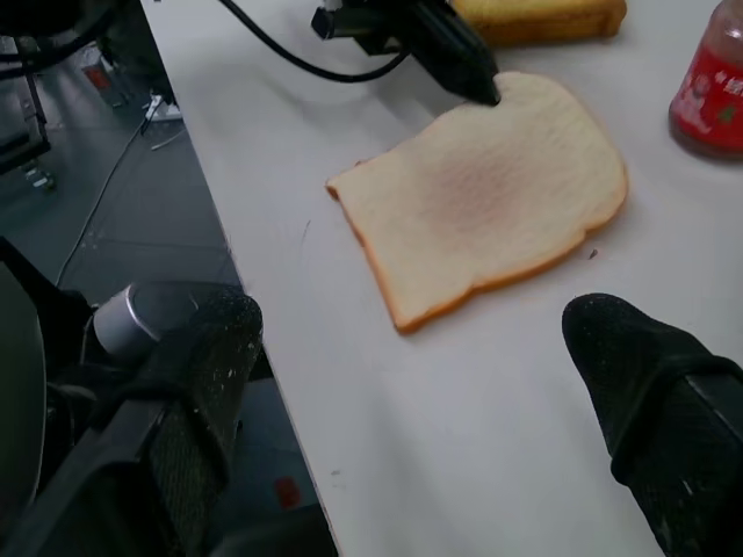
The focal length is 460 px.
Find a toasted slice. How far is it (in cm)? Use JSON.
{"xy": [483, 200], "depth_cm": 24.9}
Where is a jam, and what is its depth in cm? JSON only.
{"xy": [705, 115], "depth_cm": 23.2}
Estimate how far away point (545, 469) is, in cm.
18.8
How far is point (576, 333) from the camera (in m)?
0.097
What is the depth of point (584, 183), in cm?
24.3
